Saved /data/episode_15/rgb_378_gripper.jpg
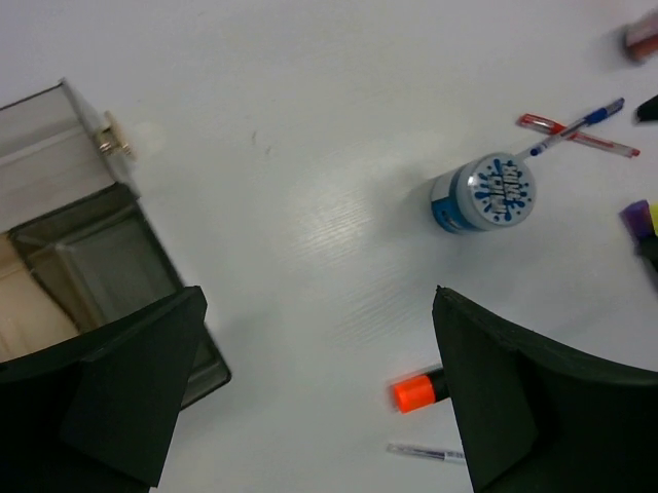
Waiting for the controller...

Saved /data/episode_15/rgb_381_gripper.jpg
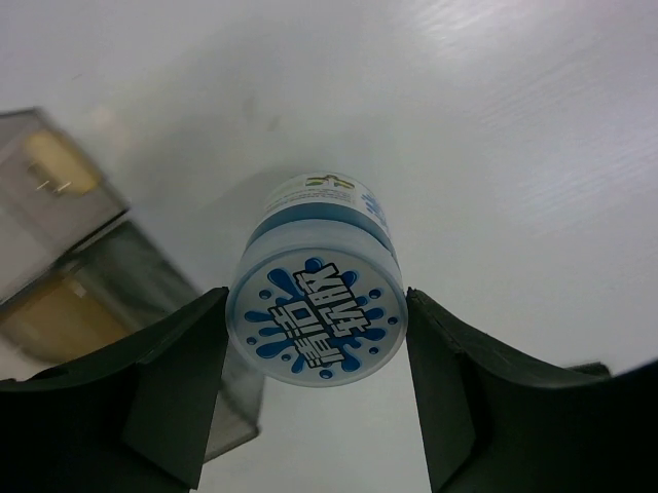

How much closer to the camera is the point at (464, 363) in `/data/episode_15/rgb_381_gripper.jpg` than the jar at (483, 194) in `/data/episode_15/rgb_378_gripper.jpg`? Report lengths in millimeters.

244 millimeters

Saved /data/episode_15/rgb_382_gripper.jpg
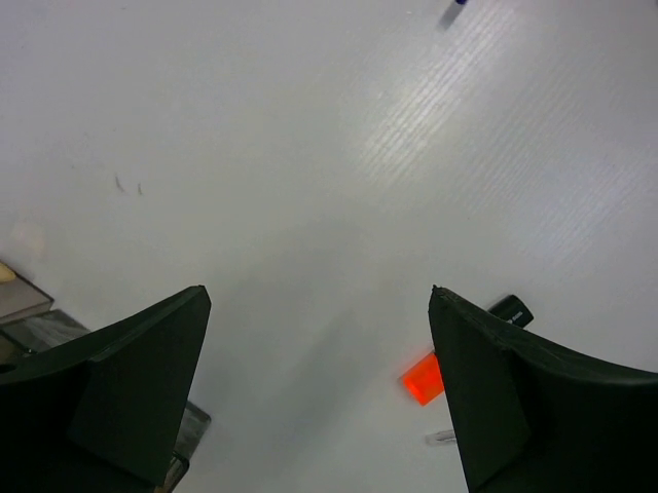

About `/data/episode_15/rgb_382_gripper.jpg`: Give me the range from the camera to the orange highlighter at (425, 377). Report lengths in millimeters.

Approximately 294 millimeters

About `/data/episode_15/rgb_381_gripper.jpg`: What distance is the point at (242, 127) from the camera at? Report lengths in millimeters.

Approximately 236 millimeters

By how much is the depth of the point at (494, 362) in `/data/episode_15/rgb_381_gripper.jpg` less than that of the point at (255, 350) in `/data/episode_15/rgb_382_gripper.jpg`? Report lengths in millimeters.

234 millimeters

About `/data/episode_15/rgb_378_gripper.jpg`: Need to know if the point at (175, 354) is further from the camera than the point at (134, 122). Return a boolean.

False

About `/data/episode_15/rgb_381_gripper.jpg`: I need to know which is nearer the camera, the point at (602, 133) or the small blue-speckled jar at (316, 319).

The small blue-speckled jar at (316, 319)

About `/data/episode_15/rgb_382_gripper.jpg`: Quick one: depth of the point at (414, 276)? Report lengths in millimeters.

Approximately 298 millimeters

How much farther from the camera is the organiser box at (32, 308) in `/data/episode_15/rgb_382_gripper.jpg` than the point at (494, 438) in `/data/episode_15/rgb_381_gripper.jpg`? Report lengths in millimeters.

226 millimeters

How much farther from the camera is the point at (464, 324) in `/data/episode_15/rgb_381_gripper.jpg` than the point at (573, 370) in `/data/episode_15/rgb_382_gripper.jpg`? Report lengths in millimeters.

33 millimeters

